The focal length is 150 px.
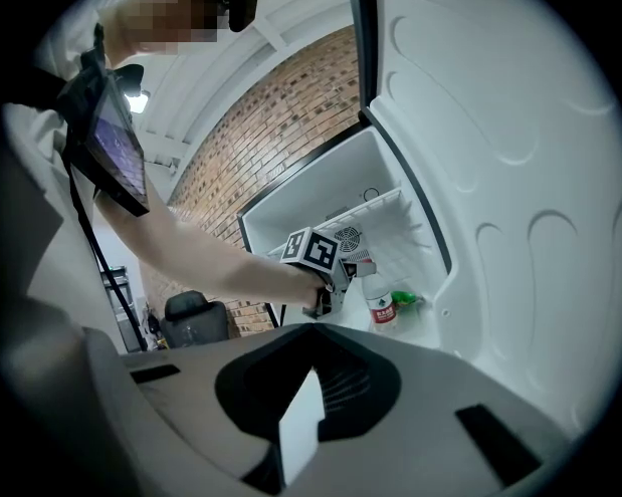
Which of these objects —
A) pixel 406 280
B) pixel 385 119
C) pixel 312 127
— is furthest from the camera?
pixel 312 127

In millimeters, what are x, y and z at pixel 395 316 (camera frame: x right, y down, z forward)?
(187, 153, 295)

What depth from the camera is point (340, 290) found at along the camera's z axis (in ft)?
0.875

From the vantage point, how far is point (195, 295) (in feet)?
2.929

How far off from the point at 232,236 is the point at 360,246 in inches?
32.04

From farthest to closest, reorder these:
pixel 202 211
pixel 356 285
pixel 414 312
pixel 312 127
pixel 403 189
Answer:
1. pixel 202 211
2. pixel 312 127
3. pixel 356 285
4. pixel 414 312
5. pixel 403 189

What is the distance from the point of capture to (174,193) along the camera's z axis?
4.648ft

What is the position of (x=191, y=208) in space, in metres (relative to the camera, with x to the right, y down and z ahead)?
(-1.121, -0.372, 1.179)

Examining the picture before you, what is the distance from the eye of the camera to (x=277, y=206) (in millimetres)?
397

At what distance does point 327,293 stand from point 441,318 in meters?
0.175

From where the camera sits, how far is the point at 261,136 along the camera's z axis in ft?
2.492

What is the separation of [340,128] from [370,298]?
2.299 ft

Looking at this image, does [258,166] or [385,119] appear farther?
[258,166]

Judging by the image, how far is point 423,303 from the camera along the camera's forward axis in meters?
0.338

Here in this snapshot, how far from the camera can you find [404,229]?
0.370 m

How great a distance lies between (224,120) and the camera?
3.043 feet

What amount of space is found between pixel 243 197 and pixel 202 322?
90.9 cm

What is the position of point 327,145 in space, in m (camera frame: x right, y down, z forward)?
(0.032, -0.204, 0.262)

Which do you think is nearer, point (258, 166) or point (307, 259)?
point (307, 259)

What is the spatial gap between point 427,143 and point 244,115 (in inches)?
49.34

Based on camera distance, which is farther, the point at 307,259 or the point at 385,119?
the point at 307,259

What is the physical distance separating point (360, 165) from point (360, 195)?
0.400 feet

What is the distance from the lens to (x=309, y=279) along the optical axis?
0.793 feet
